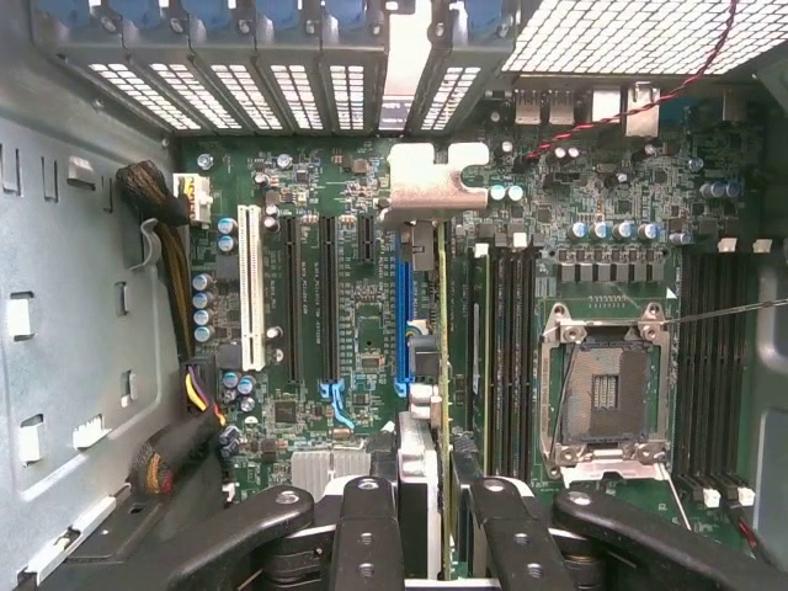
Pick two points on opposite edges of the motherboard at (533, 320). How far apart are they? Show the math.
True size ~ 31.2 cm
Edge pixels: (196, 306), (748, 329)
Size in the image = sqrt((748 - 196)**2 + (329 - 306)**2) = 552 px
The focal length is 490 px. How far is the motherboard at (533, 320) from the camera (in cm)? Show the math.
Depth = focal length * true size / size in the image = 490 * 31.2 / 552 = 27.7 cm
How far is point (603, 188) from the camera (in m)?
0.269
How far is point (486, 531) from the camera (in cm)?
8.7
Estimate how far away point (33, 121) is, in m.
0.149
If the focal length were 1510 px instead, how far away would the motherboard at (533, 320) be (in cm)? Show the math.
Depth = focal length * true size / size in the image = 1510 * 31.2 / 552 = 85.3 cm
